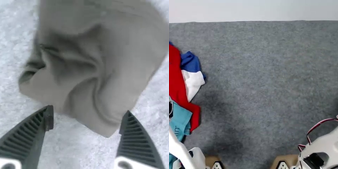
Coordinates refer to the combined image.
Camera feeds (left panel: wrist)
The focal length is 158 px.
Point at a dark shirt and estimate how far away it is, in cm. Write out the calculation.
Location: (96, 60)
Edge pixels: (38, 23), (149, 81)
Span in pixels = √((149 − 38)² + (81 − 23)²) = 125 px
Physical span ≈ 15.7 cm
Distance = focal length × physical span / span in pixels = 158 × 15.7 / 125 = 19.8 cm
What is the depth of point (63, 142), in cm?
23.2
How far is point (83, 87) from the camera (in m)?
0.197
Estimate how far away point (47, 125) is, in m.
0.121
